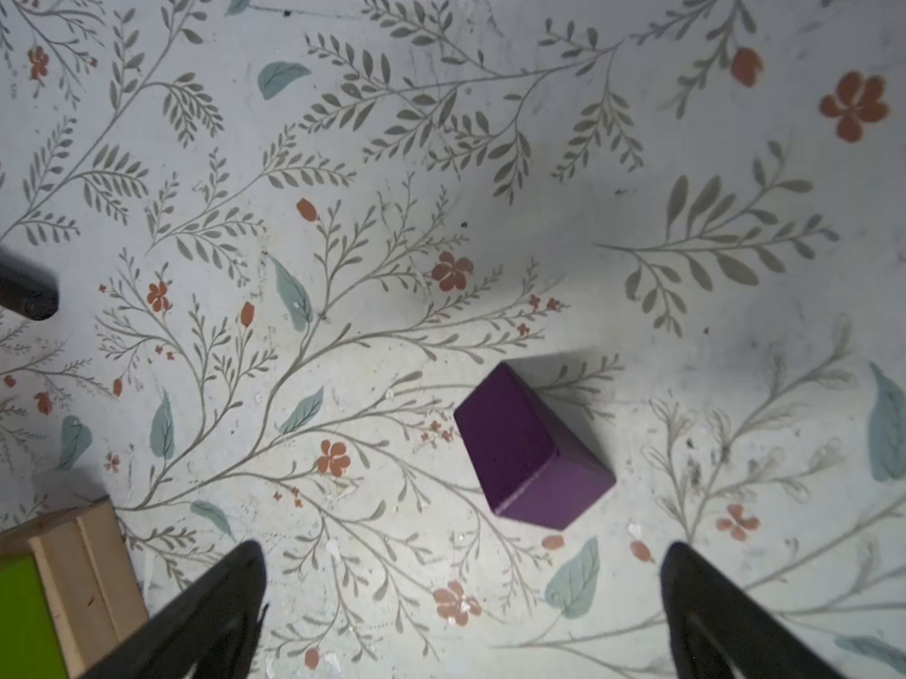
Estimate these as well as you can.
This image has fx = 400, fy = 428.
hand lateral shift for the tower near (81, 562) (inches) ... 7 left
the tower near (81, 562) distance from lens (inches) ... 7
the purple block near (530, 449) L/R of the fingertips ... right
